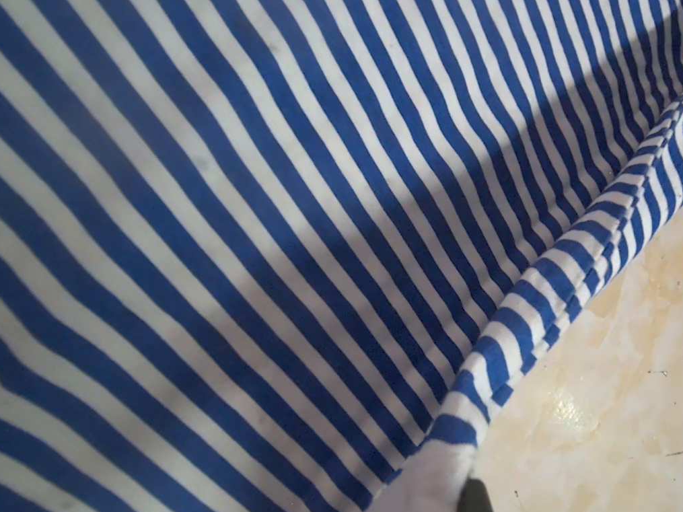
| lens-to-point at (219, 373) distance (millimeters) | 127 |
| the point at (410, 179) camera depth (millimeters) | 136 |
| farther target (the point at (471, 336), the point at (175, 246)) | point at (471, 336) |
| the point at (323, 142) depth value (millimeters) | 127 |
| the point at (89, 194) distance to camera (millimeters) | 114 |
